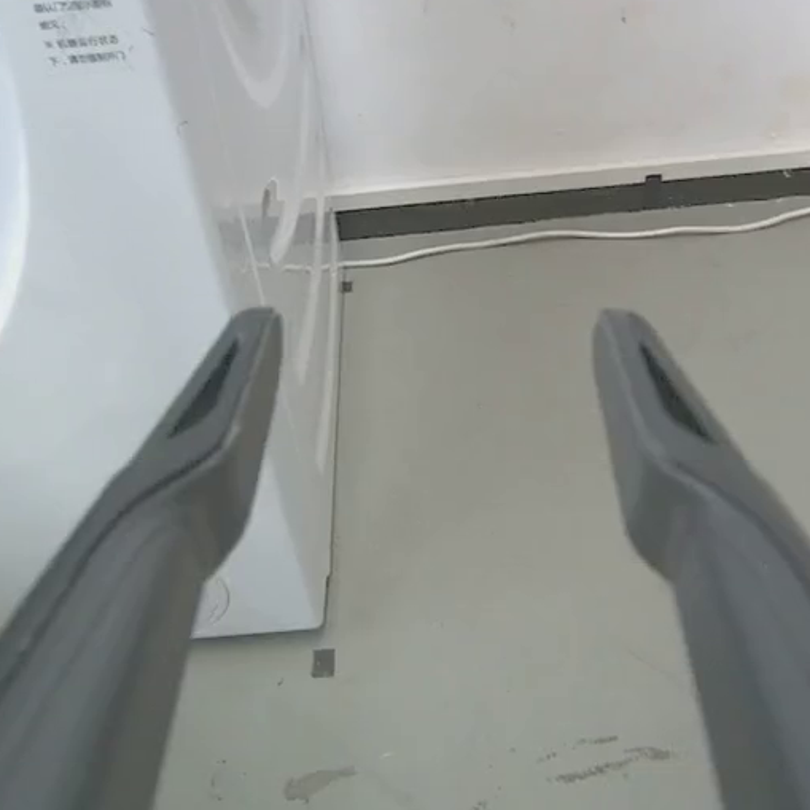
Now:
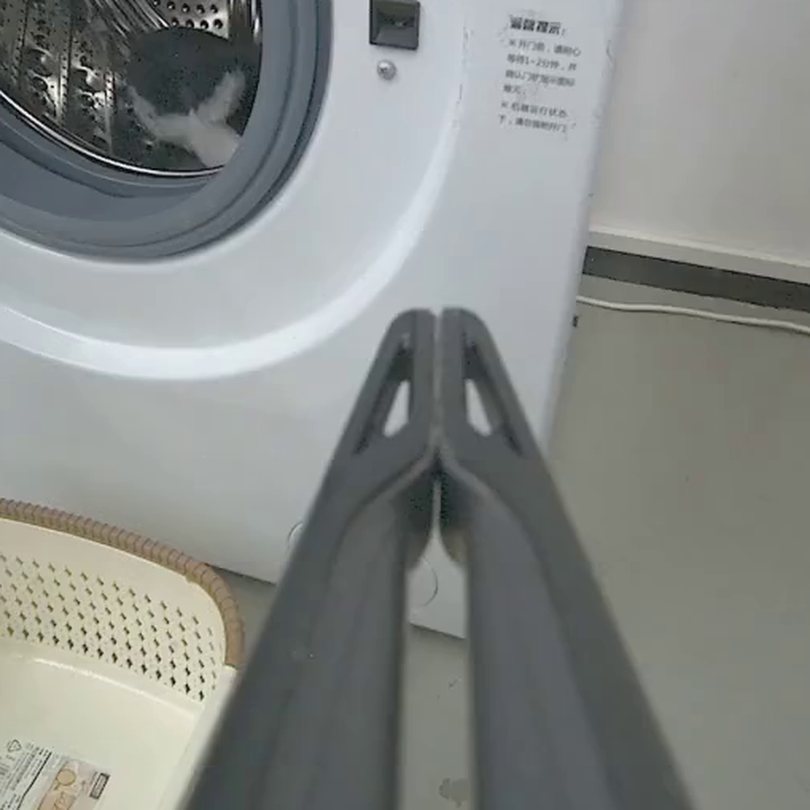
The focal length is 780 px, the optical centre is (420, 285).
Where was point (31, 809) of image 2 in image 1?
out of view
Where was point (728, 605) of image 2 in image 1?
[538, 510]
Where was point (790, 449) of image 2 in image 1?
[568, 347]
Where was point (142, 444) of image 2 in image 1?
out of view
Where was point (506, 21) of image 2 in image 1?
out of view
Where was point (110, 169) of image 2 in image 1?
out of view
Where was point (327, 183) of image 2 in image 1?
out of view
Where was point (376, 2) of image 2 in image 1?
out of view
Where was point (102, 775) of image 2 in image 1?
out of view
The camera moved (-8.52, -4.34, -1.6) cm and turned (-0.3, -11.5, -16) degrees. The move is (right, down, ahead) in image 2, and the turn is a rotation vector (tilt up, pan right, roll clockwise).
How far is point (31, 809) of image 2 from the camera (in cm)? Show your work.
In image 1: out of view, so can't triangulate
Depth by eye ≈ 50.4 cm
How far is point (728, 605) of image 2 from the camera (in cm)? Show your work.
In image 1: (538, 510)
Lens distortion: small
Corrected for the turn = (538, 510) rotated by (0.3, 11.5, 16) degrees = (632, 562)
Disparity in x = 632 - 728 = -96 px
Pixels from centre = 632 - 420 = 212 px
Depth = (focal length * move right - pixels from centre * move ahead) / disparity = (780 * (-8.52) - 212 * (-1.6)) / (-96) = (-6645.6 - (-339.2)) / (-96) = -6306.4 / (-96) = 65.7 cm
